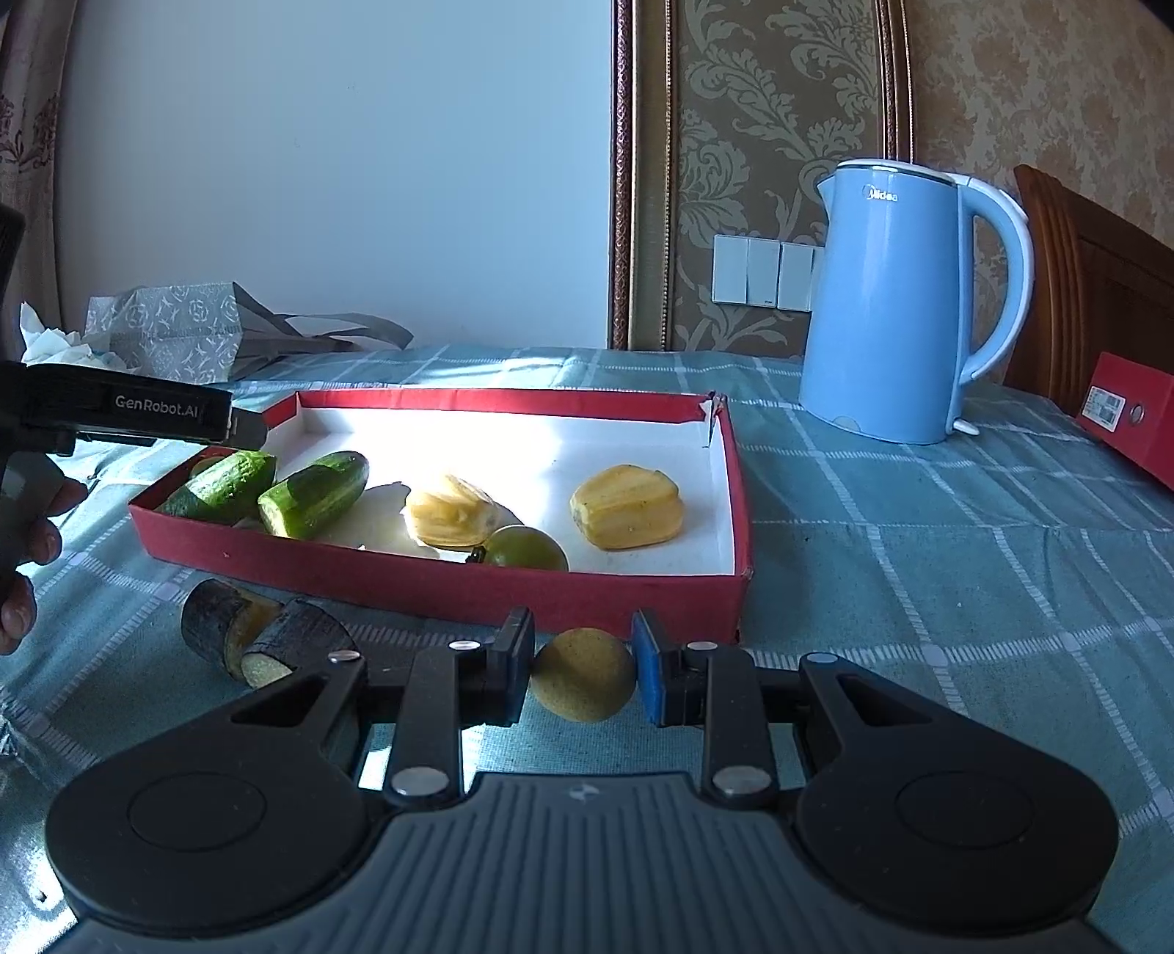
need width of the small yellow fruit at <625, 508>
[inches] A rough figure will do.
2 inches
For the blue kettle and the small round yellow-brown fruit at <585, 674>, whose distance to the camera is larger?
The blue kettle
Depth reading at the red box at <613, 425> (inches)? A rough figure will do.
14 inches
